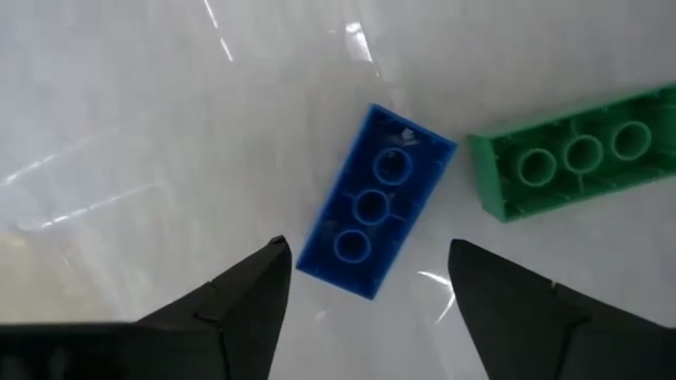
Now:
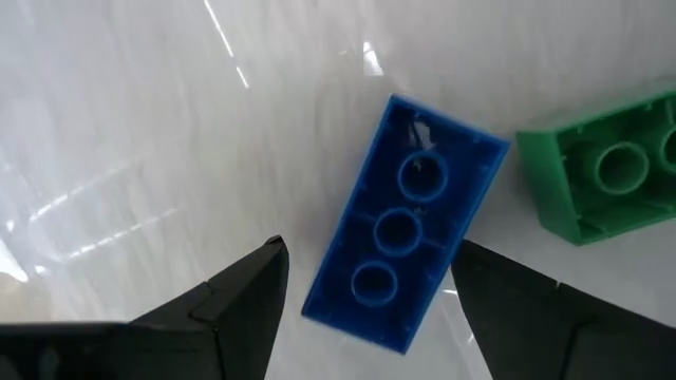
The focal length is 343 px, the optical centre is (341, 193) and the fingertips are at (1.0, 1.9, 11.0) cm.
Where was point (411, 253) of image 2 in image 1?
[381, 224]
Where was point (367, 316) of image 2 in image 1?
[345, 270]
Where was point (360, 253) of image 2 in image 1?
[342, 222]
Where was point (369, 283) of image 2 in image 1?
[348, 246]
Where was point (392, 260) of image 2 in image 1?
[366, 228]
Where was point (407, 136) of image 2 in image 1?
[382, 135]
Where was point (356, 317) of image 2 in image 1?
[337, 271]
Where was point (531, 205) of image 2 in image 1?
[475, 190]
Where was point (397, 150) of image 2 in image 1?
[374, 145]
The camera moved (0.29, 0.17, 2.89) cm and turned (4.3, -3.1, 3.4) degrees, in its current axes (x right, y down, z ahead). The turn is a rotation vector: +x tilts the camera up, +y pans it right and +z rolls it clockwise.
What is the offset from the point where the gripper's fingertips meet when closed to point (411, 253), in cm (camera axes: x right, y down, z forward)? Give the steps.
Same point in image 1: (381, 224)
Lens distortion: small
With the camera's turn undone = (381, 224) rotated by (-4.3, 3.1, -3.4) degrees = (403, 247)
Shift in x = 403 - 411 = -8 px, too small to triangulate
Estimated depth ≈ 9.5 cm
Right of the camera = (x - centre x) × depth / focal length = (411 - 341) × 9.5 / 343 = 1.9 cm
Down from the camera = (y - centre y) × depth / focal length = (253 - 193) × 9.5 / 343 = 1.7 cm
From the fingertips = (right, down, depth) - fingertips = (1.9, 1.7, 9.5) - (1.0, 1.9, 11.0) = (0.9, -0.2, -1.5) cm
Is that point where the fingertips would close? yes
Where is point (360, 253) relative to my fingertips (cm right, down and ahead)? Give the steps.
Same point in image 1: (342, 222)
Lens distortion: small, but there's too little parallax to triangulate reliably
Estimated depth ≈ 9.6 cm
Right of the camera = (x - centre x) × depth / focal length = (360 - 341) × 9.6 / 343 = 0.5 cm
Down from the camera = (y - centre y) × depth / focal length = (253 - 193) × 9.6 / 343 = 1.7 cm
From the fingertips = (right, down, depth) - fingertips = (0.5, 1.7, 9.6) - (1.0, 1.9, 11.0) = (-0.5, -0.2, -1.4) cm
Is that point where the fingertips would close? yes
